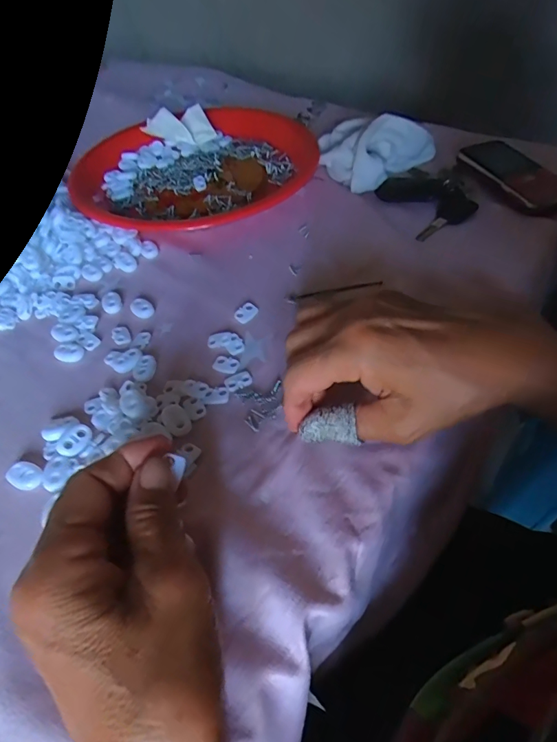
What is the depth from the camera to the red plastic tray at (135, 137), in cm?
47.8
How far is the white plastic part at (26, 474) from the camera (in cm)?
26.4
